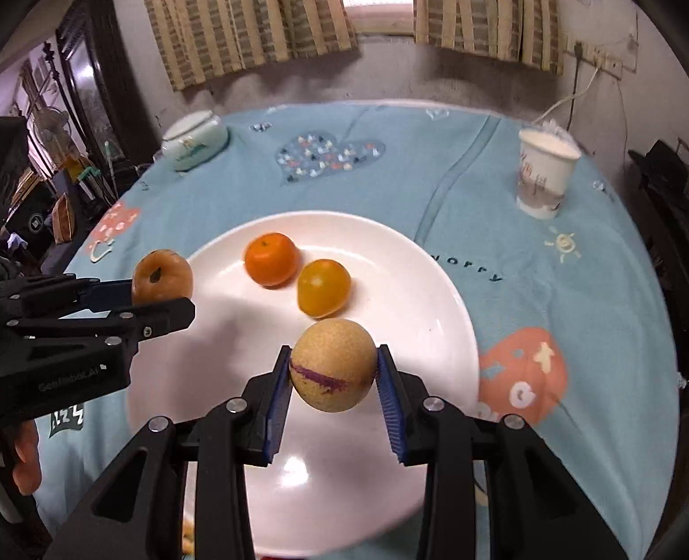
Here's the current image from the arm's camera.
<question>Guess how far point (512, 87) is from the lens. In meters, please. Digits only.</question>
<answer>0.622</answer>
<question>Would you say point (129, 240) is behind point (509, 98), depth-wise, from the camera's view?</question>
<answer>no</answer>
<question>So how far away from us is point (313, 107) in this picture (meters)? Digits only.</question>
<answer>0.486</answer>
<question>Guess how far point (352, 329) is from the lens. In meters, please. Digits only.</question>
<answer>0.110</answer>
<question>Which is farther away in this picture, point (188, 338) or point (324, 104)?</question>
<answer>point (324, 104)</answer>
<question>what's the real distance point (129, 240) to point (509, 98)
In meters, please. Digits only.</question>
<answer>1.115</answer>
